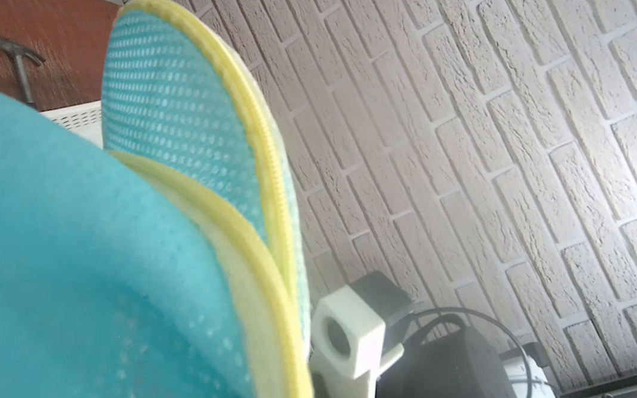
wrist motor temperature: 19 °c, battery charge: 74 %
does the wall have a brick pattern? yes, it does
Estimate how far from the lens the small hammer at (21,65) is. Roughly 49.2 cm from the viewpoint.
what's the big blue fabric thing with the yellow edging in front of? it's in front of a white brick-patterned wall.
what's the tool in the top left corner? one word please hammer
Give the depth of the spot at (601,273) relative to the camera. The spot at (601,273) sits about 71.6 cm away.
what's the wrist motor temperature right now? the wrist motor is at 19 °c.
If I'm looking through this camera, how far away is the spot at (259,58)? The spot at (259,58) sits about 77.6 cm away.
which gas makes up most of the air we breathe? nitrogen
